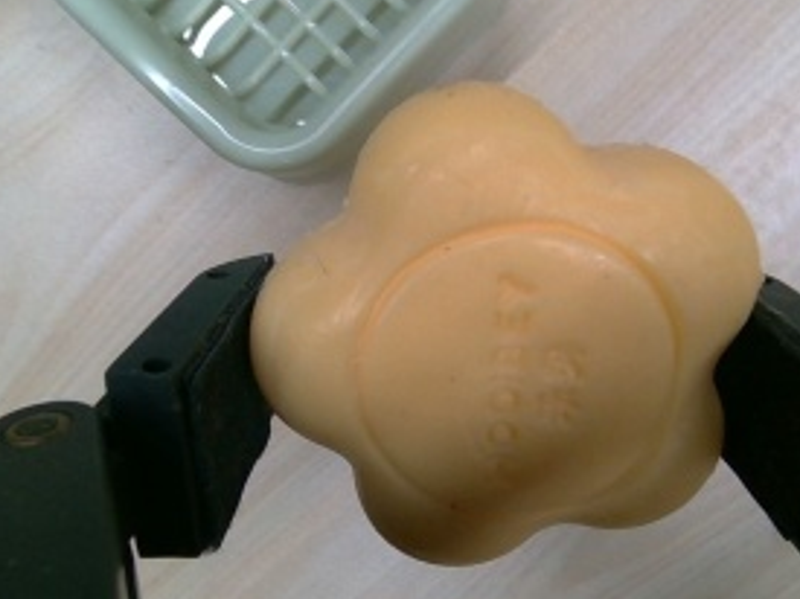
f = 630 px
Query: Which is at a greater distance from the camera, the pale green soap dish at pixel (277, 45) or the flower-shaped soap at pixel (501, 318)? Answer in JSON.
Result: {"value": "pale green soap dish"}
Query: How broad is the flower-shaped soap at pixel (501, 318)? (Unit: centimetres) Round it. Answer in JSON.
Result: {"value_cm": 6}
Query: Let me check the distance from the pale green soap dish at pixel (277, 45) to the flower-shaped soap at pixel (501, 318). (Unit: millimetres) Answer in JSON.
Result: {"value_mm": 120}
